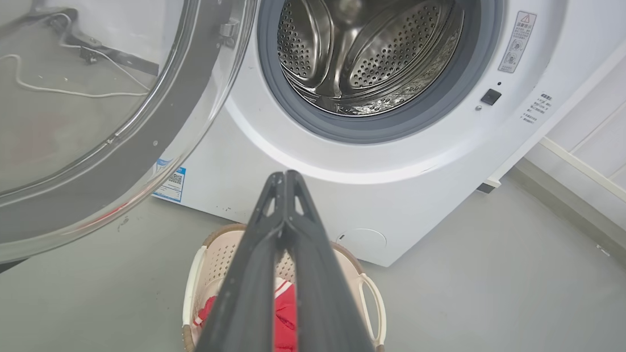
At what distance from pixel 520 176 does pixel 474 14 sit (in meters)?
1.545

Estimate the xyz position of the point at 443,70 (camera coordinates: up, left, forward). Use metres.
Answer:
(0.169, -0.208, 0.451)

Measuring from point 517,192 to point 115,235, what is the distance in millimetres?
1737

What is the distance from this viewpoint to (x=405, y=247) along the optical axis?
26.66 inches

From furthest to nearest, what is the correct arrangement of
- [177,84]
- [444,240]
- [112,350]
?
[444,240] → [112,350] → [177,84]

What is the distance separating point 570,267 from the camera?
115.2 centimetres

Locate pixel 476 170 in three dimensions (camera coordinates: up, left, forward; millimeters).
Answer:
(10, -294, 521)

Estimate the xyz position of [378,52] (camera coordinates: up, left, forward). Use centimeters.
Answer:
(33.7, -17.6, 75.8)

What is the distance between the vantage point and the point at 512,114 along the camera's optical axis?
448mm

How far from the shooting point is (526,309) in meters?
0.871

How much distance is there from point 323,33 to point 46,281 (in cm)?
80.5

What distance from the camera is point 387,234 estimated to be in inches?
25.35

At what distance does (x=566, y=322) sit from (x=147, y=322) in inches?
46.01

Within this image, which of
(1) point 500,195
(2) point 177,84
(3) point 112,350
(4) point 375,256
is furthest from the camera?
(1) point 500,195

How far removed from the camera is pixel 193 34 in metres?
0.262

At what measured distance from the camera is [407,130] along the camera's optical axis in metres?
0.495

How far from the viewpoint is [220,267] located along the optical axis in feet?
1.692

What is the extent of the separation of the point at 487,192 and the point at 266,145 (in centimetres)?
121.8

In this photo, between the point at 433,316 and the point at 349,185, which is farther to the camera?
the point at 433,316

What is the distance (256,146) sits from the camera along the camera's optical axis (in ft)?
1.642

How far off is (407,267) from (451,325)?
16.4 cm

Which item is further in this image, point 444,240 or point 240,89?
point 444,240
